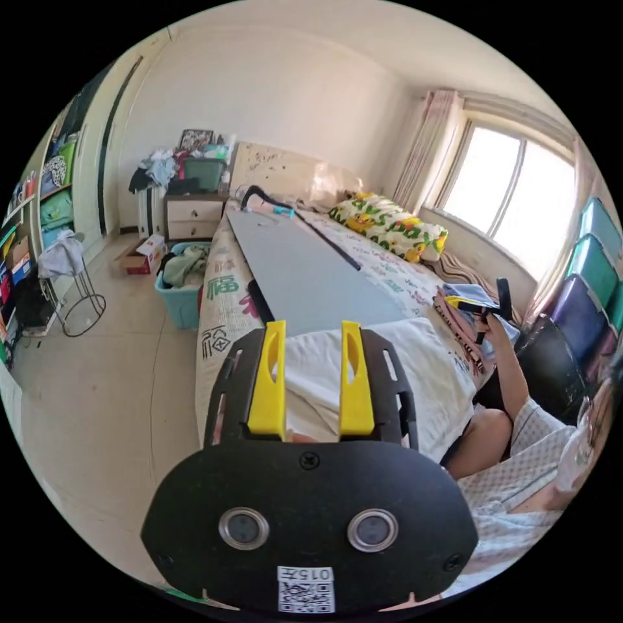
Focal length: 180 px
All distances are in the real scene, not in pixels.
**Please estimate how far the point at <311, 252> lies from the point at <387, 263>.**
I get 63.1cm.

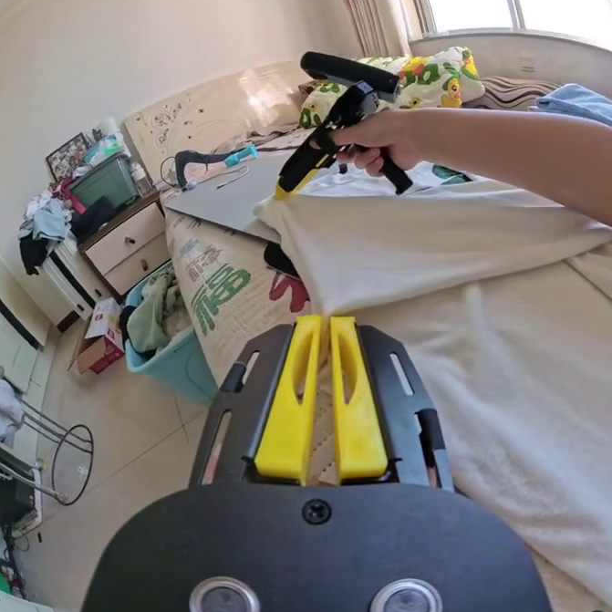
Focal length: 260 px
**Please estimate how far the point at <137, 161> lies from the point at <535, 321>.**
I get 268.4cm.

